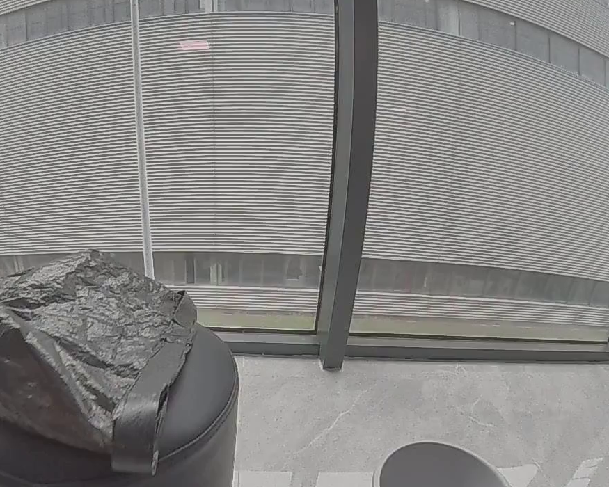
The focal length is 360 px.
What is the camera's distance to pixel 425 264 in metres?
1.260

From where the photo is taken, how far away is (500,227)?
126.9 cm

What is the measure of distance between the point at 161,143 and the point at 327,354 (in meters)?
0.830

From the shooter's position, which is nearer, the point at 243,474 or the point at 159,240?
the point at 243,474

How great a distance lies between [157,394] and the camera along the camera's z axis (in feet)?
0.716

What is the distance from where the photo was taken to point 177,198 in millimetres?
1070

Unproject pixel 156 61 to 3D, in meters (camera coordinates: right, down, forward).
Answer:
(-0.387, -0.547, 0.961)

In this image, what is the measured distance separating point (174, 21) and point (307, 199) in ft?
2.130

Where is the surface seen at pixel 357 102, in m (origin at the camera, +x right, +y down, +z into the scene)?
(0.149, -0.369, 0.975)

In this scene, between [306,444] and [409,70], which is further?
[409,70]

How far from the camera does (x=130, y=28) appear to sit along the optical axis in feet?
3.020

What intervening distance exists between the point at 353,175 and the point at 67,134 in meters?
0.854

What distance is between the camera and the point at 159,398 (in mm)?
220

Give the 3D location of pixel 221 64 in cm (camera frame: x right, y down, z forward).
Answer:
(-20.7, -52.1, 99.7)

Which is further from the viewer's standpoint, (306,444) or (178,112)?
(178,112)

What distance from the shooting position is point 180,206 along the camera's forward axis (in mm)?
1078

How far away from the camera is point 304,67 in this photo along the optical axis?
3.415 ft

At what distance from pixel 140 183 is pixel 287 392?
0.769 m

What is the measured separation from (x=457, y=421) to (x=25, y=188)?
1.517 meters

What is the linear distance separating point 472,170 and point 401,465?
3.183 feet

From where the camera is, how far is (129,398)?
207 millimetres
